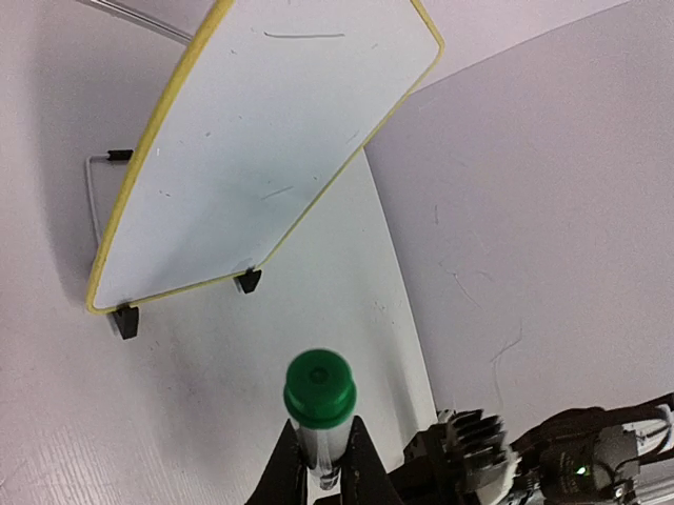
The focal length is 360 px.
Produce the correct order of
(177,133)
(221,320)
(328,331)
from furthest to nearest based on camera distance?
(328,331)
(221,320)
(177,133)

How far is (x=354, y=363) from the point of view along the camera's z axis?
52.4cm

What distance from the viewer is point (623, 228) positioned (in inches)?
21.51

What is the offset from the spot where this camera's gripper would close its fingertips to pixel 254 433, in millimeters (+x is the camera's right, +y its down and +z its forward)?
(-77, 144, 241)

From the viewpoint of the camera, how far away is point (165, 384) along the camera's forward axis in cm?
28.0

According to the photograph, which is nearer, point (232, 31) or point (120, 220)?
point (232, 31)

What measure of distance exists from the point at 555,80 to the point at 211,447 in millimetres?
888

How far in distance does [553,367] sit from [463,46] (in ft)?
2.331

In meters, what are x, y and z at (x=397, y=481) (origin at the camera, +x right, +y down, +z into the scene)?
(0.045, 0.154, 0.197)

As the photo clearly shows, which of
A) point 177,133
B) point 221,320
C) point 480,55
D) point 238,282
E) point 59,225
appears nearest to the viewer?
point 177,133

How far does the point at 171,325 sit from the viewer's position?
12.06 inches

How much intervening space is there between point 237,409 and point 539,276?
2.038ft

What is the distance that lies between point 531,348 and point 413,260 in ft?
1.089

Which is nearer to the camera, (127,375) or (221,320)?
(127,375)

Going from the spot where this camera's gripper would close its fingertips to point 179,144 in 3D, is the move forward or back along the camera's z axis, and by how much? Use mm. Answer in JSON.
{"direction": "forward", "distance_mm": 73}

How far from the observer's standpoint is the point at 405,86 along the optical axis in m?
0.274

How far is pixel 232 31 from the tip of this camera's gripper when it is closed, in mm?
154

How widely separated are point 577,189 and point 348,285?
0.509 m

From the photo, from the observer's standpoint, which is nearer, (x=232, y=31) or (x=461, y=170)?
(x=232, y=31)

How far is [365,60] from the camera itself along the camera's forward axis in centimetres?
21.0

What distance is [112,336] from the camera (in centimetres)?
25.5

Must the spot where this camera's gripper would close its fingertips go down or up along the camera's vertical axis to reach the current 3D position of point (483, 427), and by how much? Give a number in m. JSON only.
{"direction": "down", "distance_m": 0.036}

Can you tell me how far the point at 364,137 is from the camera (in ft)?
1.000

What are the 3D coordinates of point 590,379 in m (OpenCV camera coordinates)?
(0.539, 0.273, 0.566)

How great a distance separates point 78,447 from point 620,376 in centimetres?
86.0

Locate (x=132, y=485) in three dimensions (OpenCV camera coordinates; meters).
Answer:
(-0.158, 0.193, 0.215)

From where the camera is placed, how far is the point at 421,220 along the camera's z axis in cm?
79.7
